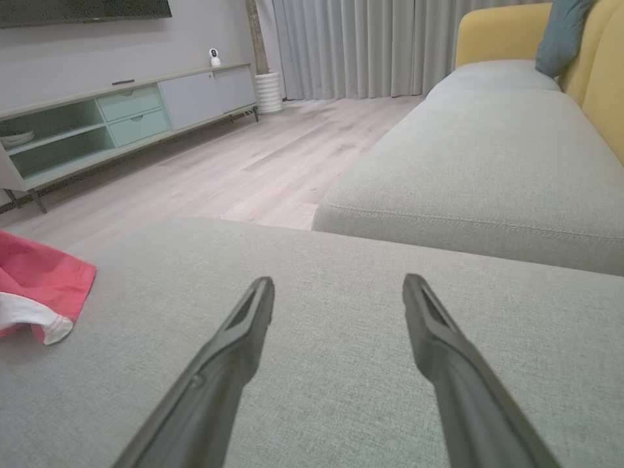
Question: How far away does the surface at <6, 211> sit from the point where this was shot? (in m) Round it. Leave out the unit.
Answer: 1.90

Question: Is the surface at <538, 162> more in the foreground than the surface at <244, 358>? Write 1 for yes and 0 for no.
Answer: 0

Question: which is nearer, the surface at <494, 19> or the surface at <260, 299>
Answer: surface at <260, 299>

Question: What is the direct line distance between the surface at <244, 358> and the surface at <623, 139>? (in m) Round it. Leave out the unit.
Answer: 0.94

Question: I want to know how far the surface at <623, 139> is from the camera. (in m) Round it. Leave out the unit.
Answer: 0.66

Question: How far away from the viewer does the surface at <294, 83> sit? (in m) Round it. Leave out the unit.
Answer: 4.01

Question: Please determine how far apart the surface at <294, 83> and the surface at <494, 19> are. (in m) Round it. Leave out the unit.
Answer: 2.38

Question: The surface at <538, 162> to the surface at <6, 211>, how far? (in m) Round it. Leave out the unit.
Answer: 2.55

